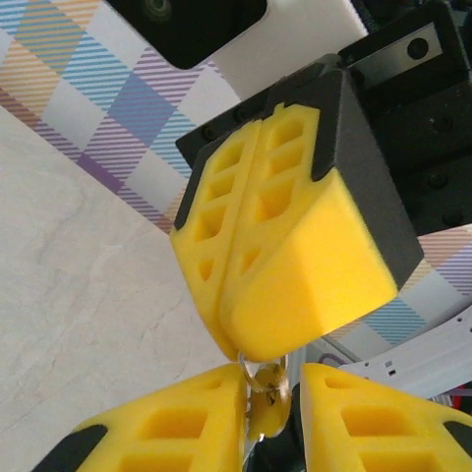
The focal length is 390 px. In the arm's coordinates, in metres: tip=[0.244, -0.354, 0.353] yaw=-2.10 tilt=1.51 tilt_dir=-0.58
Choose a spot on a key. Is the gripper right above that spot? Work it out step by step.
Key: at (268, 391)
Where the gripper would land: (274, 383)
Error right in the picture ≈ -0.006 m
Error up in the picture ≈ -0.008 m
Picture right, in the arm's axes = (cos(yaw), sin(yaw)) = (cos(-2.10), sin(-2.10)) = (-0.505, -0.863)
Picture up, in the arm's axes = (-sin(yaw), cos(yaw)) = (0.863, -0.505)
Move = error right · picture right + error up · picture up = -0.006 · (-0.505, -0.863) + (-0.008) · (0.863, -0.505) = (-0.004, 0.009) m
Goal = tip + move = (0.244, -0.354) + (-0.004, 0.009) = (0.240, -0.345) m
Length of the move = √((-0.004)² + 0.009²) = 0.010 m
Lined up (within 0.02 m)? 0.010 < 0.02, so yes
